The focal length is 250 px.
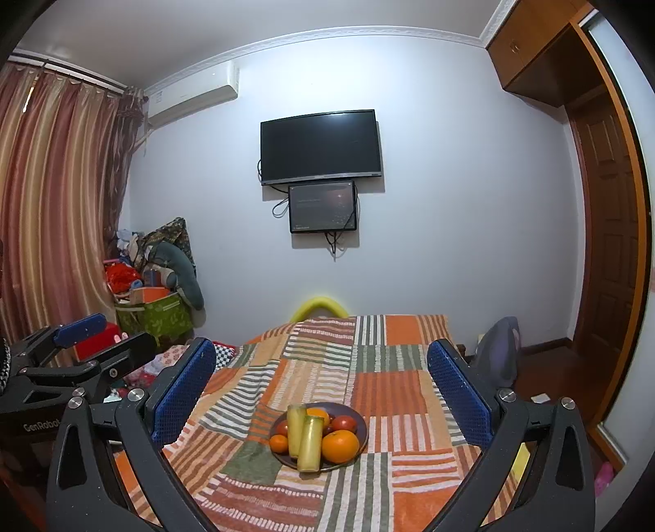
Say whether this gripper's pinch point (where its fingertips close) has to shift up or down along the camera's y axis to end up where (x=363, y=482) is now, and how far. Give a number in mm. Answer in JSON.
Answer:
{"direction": "down", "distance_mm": 297}

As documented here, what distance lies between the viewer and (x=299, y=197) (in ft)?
4.658

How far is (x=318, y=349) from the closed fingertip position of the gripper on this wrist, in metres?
0.629

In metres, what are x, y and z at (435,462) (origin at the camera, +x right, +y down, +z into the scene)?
(0.197, 0.326, 0.307)

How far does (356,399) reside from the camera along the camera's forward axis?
1.762ft

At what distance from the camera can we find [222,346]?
1.037m

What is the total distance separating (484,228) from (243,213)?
1558 mm

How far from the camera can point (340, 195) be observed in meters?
1.381

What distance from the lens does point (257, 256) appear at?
1.603 meters

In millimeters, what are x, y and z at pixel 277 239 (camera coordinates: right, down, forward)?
(-264, -201, 1564)

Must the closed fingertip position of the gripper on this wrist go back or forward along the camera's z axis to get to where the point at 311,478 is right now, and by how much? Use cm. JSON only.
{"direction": "forward", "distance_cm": 18.5}

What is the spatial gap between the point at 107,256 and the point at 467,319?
270.9cm

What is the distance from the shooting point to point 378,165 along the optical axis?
132.9 cm

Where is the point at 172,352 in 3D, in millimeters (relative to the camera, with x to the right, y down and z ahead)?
(-727, 397, 1048)

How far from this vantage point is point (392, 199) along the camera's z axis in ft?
4.644

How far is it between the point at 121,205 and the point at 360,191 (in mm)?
1950

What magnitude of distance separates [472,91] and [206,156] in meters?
1.949

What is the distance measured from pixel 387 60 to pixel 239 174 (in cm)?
131.7

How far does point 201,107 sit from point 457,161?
1.876 meters

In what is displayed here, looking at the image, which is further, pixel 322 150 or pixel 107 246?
pixel 107 246

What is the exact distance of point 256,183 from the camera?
1528 millimetres

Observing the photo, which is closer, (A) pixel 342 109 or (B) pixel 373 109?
(B) pixel 373 109

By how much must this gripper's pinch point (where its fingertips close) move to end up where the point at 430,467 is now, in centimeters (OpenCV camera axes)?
(18.5, 29.1, 17.0)

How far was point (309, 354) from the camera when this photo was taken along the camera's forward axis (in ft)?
2.322
